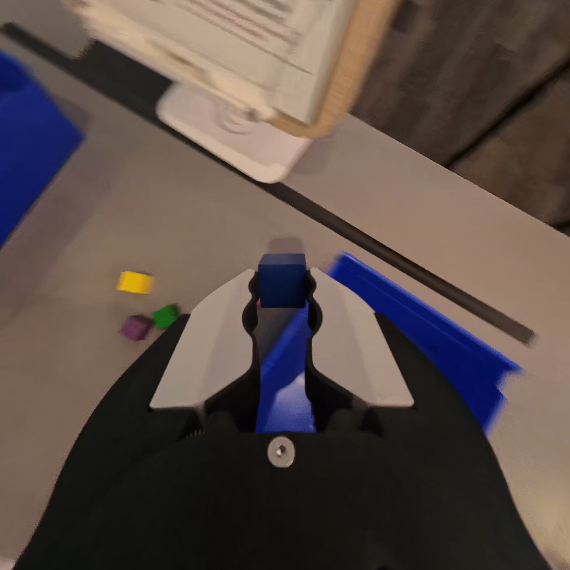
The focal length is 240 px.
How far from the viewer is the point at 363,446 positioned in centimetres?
5.1

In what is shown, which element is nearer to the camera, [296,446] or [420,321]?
[296,446]

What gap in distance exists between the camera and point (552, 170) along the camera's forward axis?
114.2 centimetres

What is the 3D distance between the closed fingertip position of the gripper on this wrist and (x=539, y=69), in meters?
2.00

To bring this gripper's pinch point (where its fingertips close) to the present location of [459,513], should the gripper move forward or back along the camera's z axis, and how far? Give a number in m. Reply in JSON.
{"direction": "back", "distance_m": 0.103}

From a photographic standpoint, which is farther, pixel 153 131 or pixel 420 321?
pixel 153 131

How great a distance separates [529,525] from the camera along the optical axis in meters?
0.31

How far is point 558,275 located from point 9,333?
78.7cm

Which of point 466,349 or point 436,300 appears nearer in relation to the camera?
point 466,349

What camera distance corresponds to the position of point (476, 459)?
0.05 meters

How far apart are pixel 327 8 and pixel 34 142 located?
38.4 cm

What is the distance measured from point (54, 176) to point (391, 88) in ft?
4.79

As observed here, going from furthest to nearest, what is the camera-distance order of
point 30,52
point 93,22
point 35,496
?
point 30,52
point 35,496
point 93,22

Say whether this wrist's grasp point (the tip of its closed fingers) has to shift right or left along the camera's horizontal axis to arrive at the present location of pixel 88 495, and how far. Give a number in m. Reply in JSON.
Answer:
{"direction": "left", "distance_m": 0.038}

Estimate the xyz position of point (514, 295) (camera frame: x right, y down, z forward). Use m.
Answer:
(0.332, 0.015, 0.346)

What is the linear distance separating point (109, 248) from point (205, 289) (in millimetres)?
153

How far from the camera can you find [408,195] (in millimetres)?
363

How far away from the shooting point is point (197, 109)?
373 mm

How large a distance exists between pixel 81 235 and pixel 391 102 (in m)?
1.44

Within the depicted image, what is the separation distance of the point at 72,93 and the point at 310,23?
42.6 cm

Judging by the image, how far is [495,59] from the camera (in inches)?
48.04

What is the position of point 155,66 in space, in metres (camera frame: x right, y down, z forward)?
(-0.126, -0.212, 0.232)

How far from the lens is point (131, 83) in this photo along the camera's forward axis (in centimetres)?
38.1

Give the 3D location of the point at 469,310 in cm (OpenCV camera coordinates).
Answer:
(26.5, 3.7, 34.3)

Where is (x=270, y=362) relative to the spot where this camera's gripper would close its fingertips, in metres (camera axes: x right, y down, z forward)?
(-0.014, 0.084, 0.096)

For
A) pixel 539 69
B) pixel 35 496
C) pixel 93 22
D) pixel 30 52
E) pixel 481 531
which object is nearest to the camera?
pixel 481 531

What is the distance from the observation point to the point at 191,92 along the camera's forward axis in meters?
0.38
